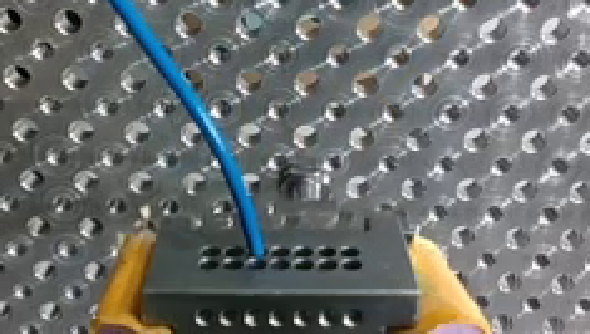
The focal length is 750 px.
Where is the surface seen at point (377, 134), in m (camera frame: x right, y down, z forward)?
(0.029, -0.012, 0.270)

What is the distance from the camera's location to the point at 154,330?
0.369ft

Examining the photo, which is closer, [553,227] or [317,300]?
[317,300]

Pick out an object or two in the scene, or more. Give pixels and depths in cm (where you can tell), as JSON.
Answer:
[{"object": "dark connector", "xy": [279, 282], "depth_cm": 11.2}, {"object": "blue cable", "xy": [136, 21]}]

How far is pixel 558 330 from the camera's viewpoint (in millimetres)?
311

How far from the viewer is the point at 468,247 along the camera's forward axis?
0.29 meters

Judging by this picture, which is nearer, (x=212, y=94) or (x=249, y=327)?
(x=249, y=327)

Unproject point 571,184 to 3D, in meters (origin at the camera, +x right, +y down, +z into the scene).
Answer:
(0.100, 0.006, 0.280)

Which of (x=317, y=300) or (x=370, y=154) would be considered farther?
(x=370, y=154)

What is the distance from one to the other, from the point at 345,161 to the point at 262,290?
0.17m

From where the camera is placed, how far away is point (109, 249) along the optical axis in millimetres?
293

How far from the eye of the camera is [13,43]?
254 millimetres

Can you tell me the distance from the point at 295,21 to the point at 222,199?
74mm

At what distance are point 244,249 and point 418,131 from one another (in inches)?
6.51

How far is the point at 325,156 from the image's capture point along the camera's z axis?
274mm

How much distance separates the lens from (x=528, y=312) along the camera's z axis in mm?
306

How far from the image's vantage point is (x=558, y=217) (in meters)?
0.29

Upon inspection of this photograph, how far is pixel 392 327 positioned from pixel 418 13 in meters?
0.16
